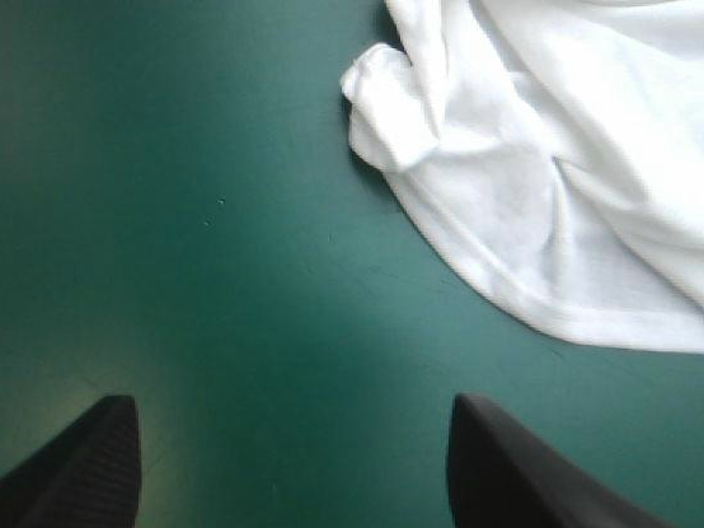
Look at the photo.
pre-approach TCP alignment for the white cloth near (533, 132) (cm): right 11.1, then up 3.0
